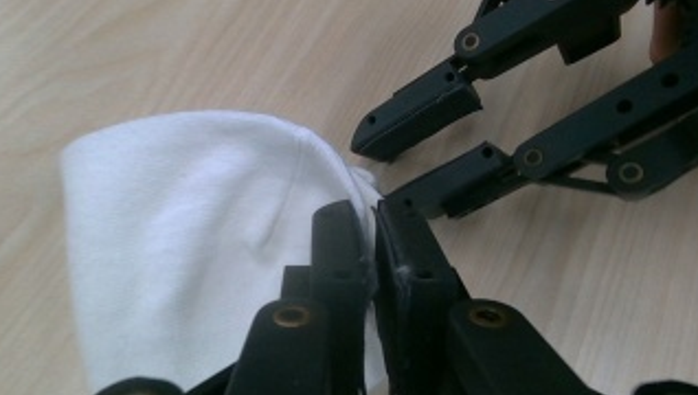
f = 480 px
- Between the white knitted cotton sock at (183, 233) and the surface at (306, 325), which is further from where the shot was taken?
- The white knitted cotton sock at (183, 233) is the more distant one.
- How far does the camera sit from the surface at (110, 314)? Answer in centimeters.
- That's 10.9 centimeters.
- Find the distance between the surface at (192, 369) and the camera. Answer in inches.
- 4.3 inches.
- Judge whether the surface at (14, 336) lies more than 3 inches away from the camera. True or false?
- true
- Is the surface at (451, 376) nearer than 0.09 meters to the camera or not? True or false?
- true
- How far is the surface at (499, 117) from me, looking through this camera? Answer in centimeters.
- The surface at (499, 117) sits about 19.4 centimeters away.
